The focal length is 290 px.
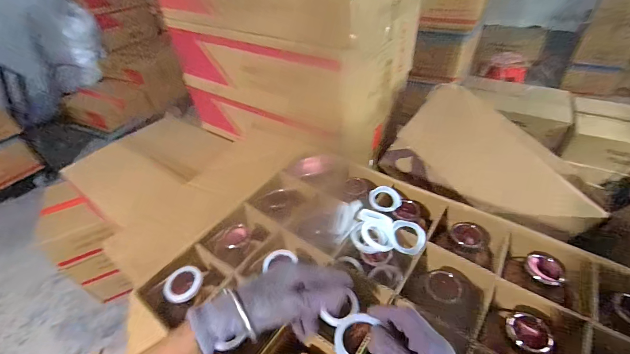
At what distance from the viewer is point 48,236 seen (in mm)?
1728

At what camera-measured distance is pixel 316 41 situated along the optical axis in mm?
809

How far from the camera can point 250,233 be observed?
0.552 meters

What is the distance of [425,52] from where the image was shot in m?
1.959

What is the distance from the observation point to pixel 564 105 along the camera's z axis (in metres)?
1.680

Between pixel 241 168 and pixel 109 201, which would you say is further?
pixel 109 201

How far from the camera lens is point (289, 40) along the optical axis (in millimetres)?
822

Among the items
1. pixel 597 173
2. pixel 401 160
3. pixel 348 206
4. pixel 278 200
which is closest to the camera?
pixel 348 206

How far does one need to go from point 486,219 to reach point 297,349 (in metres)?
0.411

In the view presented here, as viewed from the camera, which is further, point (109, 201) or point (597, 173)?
point (597, 173)

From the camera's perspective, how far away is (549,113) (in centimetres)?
176.4

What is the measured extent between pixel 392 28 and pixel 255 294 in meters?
0.752

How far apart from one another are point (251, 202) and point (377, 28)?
21.75 inches

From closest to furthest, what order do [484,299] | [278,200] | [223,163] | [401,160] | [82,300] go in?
1. [484,299]
2. [278,200]
3. [223,163]
4. [401,160]
5. [82,300]

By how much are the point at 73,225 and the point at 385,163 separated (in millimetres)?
1847

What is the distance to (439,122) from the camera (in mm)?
1064

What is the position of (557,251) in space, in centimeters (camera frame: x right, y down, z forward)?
(41.4, 12.8, 50.2)

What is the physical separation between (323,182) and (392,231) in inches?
7.51

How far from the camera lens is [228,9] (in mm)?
783

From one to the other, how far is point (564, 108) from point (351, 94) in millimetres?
1592

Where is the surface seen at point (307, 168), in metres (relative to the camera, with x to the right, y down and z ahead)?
(-0.017, -0.019, 0.660)

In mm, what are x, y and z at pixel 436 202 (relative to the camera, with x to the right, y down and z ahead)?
(244, 51, 588)

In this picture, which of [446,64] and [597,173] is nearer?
[597,173]
